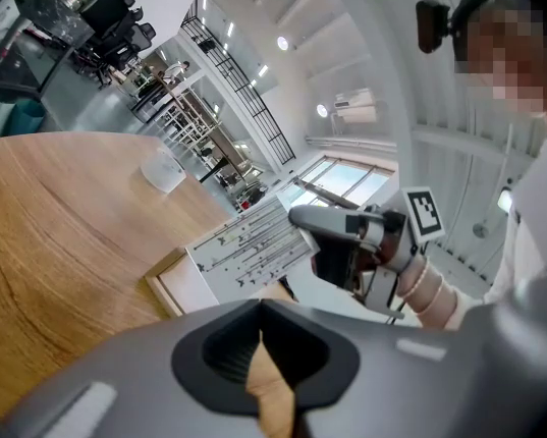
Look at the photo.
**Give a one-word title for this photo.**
Workshop

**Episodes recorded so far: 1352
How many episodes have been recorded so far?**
1352 episodes

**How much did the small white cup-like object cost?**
The photo can't show that

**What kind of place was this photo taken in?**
A large indoor workspace

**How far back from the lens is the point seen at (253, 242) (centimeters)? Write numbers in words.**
Eighteen centimetres.

